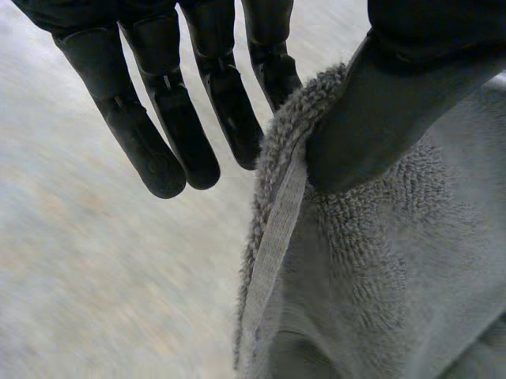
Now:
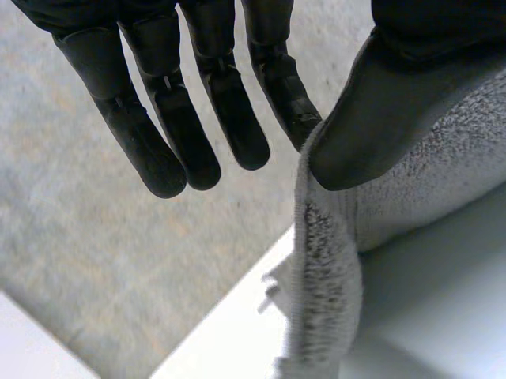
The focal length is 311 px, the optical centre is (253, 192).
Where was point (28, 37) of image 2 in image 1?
[30, 151]
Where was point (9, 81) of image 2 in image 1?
[3, 194]
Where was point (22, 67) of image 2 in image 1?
[19, 179]
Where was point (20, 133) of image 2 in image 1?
[5, 246]
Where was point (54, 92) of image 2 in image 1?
[47, 204]
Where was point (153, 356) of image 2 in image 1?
out of view
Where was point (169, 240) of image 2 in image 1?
[151, 362]
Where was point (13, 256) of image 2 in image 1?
out of view
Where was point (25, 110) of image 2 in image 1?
[15, 222]
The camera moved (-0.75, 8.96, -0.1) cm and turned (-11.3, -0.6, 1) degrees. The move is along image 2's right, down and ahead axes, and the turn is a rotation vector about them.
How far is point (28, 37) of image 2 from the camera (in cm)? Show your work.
Match in image 1: (30, 151)
Lens distortion: small
Without the rotation = (30, 151) rotated by (11.3, 0.6, -1) degrees = (24, 91)
Disparity in y = 91 − 37 = 54 px
Pixels from centre = 91 − 192 = -101 px
Depth = (focal length × move down − pixels from centre × move ahead) ÷ disparity = (311 × 8.96 − (-101) × (-0.1)) ÷ 54 = (2786.56 − 10.1) ÷ 54 = 2776.46 ÷ 54 = 51.4 cm
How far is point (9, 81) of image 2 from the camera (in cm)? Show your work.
Match in image 1: (3, 194)
Lens distortion: small
Without the rotation = (3, 194) rotated by (11.3, 0.6, -1) degrees = (4, 137)
Disparity in y = 137 − 81 = 56 px
Pixels from centre = 137 − 192 = -55 px
Depth = (focal length × move down − pixels from centre × move ahead) ÷ disparity = (311 × 8.96 − (-55) × (-0.1)) ÷ 56 = (2786.56 − 5.5) ÷ 56 = 2781.06 ÷ 56 = 49.7 cm
